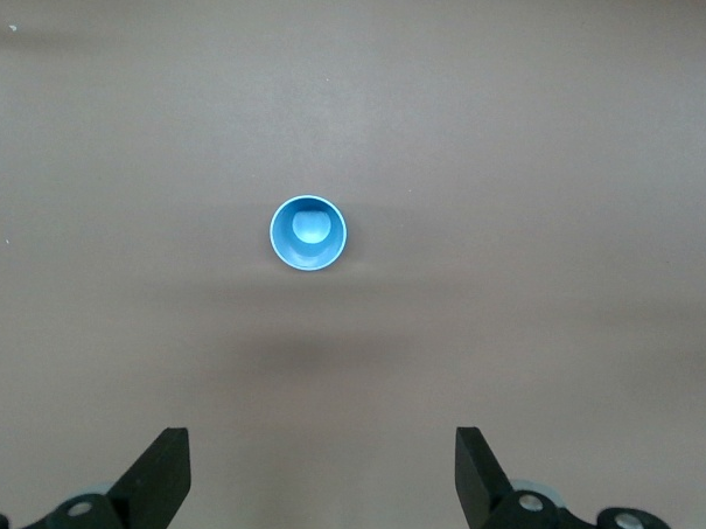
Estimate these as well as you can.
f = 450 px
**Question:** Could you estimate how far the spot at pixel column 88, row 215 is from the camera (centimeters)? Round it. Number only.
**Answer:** 55

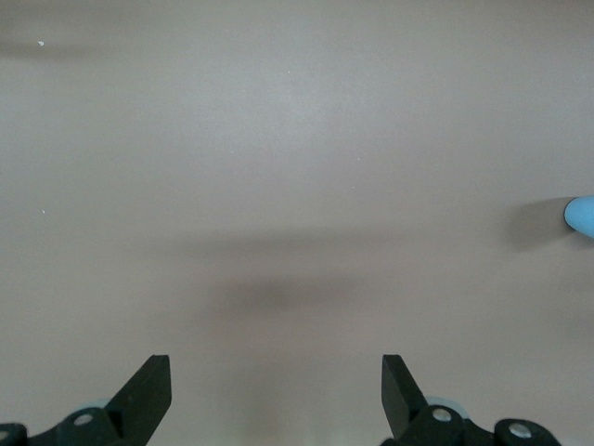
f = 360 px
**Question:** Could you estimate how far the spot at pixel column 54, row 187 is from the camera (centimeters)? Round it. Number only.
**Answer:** 55

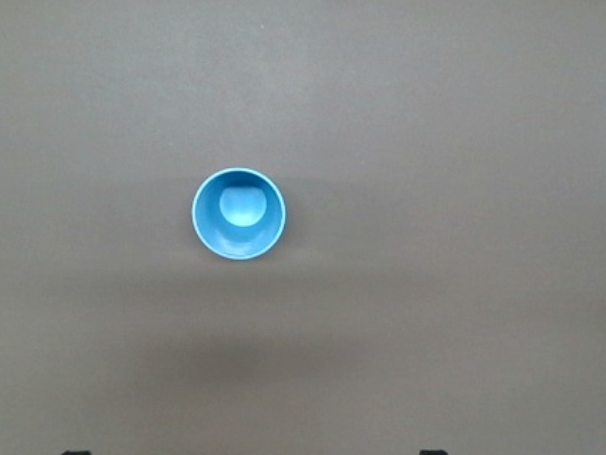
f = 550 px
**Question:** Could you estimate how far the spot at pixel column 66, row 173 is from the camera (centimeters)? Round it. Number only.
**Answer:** 55

